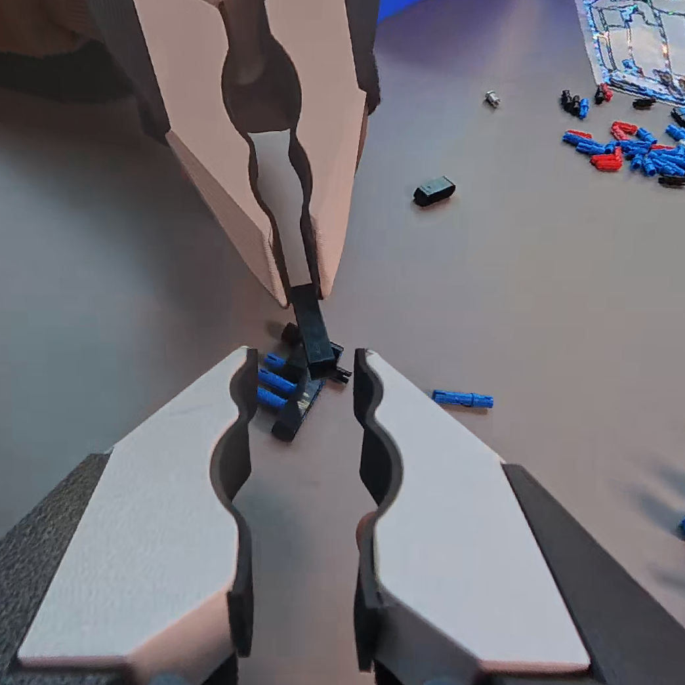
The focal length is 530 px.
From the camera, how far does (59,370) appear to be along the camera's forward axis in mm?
186

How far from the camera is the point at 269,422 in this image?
0.628ft

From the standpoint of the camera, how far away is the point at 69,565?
68mm

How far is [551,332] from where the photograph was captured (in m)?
0.25

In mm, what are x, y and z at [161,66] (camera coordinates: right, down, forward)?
(-56, -82, 169)

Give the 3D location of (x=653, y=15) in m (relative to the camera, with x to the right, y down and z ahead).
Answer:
(0.249, -0.259, 0.482)

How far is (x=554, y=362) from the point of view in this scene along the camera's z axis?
0.24 m

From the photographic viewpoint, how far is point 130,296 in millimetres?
212

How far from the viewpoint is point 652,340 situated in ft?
0.85

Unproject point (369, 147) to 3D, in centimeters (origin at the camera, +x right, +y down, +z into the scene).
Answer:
(1.3, -10.4, 30.9)

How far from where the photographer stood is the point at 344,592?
0.524ft

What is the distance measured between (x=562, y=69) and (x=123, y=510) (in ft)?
1.44

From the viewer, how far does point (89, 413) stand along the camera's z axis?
17.8 centimetres
